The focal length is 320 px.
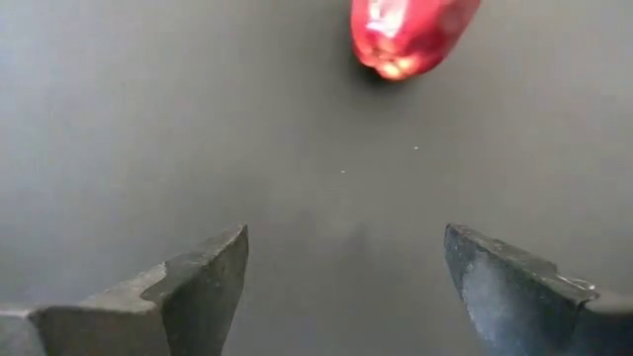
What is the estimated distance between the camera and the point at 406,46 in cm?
12.8

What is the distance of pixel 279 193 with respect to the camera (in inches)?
6.39

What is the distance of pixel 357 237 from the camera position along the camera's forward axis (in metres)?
0.17

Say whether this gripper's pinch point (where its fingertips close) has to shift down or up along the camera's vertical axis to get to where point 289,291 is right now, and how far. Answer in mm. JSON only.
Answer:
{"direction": "down", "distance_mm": 35}

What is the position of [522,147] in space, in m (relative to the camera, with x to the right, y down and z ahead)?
(0.125, -0.021, 0.195)

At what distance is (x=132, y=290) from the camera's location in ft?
0.20

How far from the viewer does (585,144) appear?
205mm

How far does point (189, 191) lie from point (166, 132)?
3.1 centimetres

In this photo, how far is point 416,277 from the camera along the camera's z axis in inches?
6.70

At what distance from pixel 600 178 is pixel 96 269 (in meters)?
0.29

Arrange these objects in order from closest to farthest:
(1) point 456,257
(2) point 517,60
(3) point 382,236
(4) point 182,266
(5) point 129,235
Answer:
(4) point 182,266
(1) point 456,257
(5) point 129,235
(3) point 382,236
(2) point 517,60

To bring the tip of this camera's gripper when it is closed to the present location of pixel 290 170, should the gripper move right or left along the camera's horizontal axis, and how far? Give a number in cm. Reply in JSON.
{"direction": "left", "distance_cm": 2.5}

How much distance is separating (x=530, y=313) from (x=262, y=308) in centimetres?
11.6

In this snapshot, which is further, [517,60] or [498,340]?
[517,60]

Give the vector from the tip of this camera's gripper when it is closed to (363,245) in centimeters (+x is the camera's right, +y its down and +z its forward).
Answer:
(1.3, 1.4, 5.7)

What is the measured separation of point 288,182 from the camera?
16.4 cm

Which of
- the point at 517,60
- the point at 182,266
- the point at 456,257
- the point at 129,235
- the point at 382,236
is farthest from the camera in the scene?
the point at 517,60

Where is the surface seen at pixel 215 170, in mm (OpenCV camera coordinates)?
(-51, -5, 158)

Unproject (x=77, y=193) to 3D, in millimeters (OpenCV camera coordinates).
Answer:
(-110, 5, 145)

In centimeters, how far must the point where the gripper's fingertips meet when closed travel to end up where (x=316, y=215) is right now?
5.6

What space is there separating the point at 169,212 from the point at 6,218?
67mm

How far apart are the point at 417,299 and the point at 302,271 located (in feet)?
0.21

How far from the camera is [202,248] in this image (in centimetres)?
8.4

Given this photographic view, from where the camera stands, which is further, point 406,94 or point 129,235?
point 406,94

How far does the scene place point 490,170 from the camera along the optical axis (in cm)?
18.8

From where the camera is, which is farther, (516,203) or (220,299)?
(516,203)

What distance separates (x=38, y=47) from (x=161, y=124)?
0.07 metres
